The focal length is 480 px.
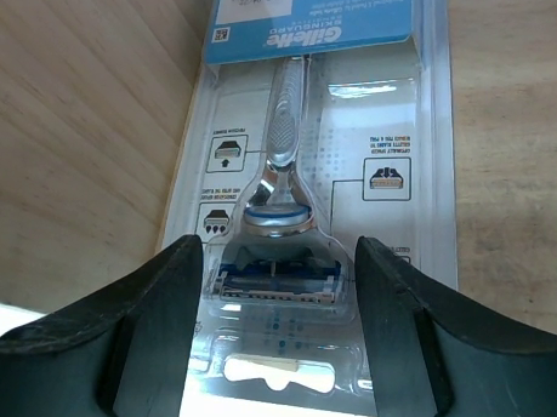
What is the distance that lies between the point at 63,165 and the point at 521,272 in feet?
0.454

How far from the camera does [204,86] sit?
203 millimetres

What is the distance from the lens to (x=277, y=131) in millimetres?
168

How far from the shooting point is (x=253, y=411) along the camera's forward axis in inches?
5.97

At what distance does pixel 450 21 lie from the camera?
0.182m

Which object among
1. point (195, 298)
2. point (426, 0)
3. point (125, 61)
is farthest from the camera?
point (426, 0)

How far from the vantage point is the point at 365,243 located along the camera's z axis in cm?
13.4

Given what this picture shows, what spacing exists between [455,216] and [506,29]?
3.05 inches

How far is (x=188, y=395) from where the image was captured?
6.24 inches

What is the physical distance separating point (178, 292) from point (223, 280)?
39mm

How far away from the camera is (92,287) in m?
0.151

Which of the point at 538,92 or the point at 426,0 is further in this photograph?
the point at 426,0

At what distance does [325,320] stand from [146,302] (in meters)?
0.071

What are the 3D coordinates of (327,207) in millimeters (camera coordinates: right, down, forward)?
(16, 0, 163)

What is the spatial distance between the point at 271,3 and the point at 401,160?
0.275 ft

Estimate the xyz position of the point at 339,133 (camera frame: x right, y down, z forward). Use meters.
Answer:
(0.022, -0.027, 0.174)

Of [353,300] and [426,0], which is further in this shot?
[426,0]

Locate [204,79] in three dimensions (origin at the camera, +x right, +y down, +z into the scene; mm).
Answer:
(-32, -56, 205)

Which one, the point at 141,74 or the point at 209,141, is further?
the point at 209,141

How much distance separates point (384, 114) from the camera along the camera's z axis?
6.76 inches

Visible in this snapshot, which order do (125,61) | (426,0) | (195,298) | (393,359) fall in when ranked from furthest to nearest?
(426,0), (125,61), (195,298), (393,359)

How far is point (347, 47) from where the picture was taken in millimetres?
171
